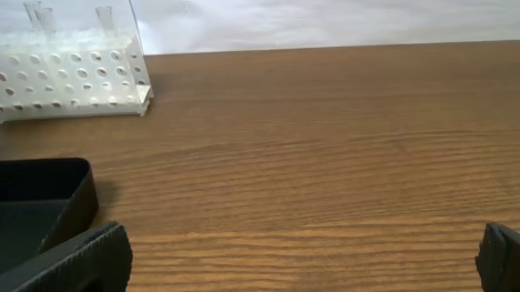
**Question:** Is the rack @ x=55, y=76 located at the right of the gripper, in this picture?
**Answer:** Nope

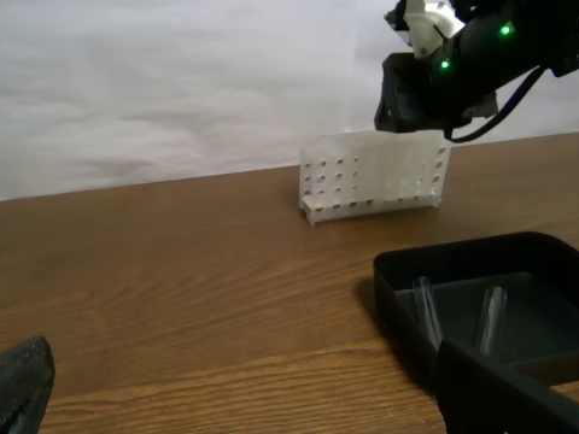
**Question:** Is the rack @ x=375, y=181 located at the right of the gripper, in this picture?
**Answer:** Yep

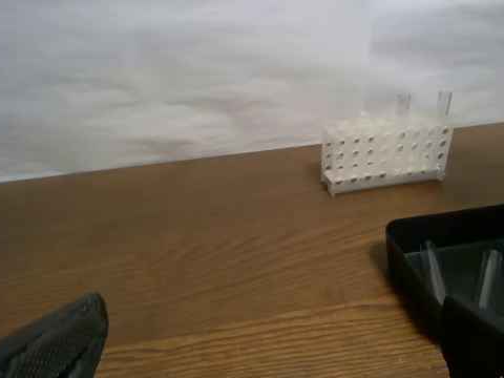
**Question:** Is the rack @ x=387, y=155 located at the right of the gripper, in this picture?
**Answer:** Yep

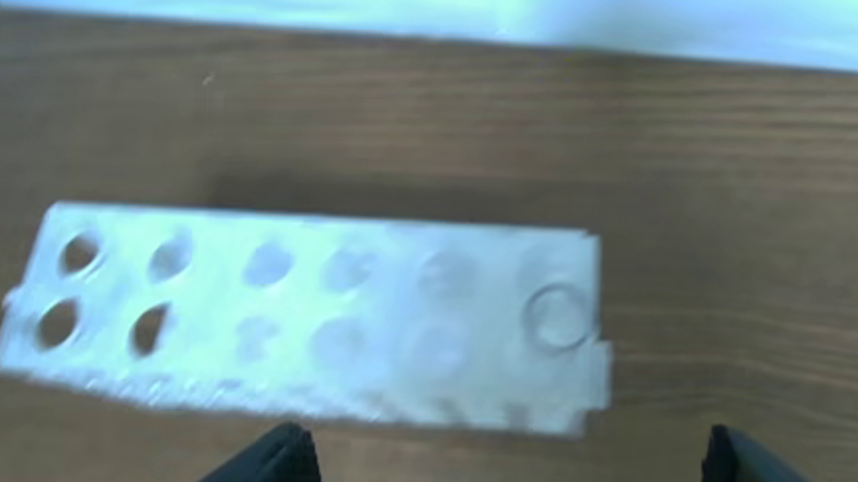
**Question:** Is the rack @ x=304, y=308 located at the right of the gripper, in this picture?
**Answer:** Nope

